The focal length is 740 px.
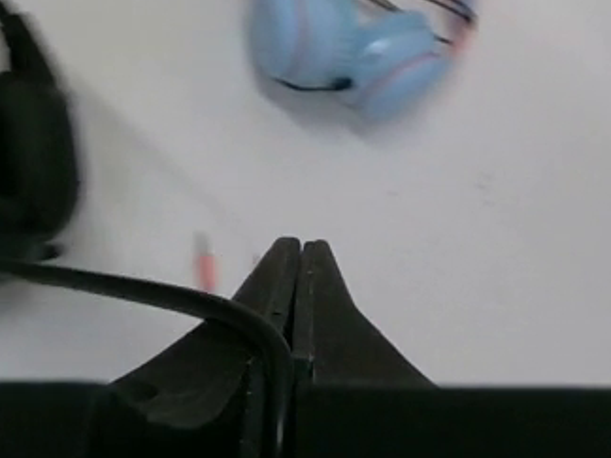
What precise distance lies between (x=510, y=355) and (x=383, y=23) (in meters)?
0.269

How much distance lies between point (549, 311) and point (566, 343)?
0.095 ft

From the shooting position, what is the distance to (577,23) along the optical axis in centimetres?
67.9

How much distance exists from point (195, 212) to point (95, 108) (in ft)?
0.304

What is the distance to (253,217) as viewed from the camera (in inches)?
19.93

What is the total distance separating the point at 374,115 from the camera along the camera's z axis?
1.729 ft

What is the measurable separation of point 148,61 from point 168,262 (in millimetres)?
137

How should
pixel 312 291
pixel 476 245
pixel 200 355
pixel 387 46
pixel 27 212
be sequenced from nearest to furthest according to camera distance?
pixel 200 355, pixel 312 291, pixel 27 212, pixel 387 46, pixel 476 245

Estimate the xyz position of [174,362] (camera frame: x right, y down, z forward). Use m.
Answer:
(-0.015, 0.015, 0.087)

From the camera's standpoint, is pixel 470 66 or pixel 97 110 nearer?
pixel 97 110

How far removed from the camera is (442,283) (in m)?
0.559

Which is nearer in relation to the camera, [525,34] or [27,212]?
[27,212]

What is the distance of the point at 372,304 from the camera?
53.1cm

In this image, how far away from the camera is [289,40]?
47.3cm

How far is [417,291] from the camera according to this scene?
548 mm

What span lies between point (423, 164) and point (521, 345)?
0.522 feet

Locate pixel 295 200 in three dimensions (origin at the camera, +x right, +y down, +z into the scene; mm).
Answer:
(-7, -20, 521)

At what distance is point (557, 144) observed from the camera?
636mm

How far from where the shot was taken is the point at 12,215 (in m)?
0.358

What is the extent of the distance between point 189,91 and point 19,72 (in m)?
0.144

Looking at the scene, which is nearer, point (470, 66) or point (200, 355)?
point (200, 355)

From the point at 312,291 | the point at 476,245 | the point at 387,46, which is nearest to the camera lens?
the point at 312,291

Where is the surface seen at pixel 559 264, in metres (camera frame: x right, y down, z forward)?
(0.209, 0.029, 0.609)
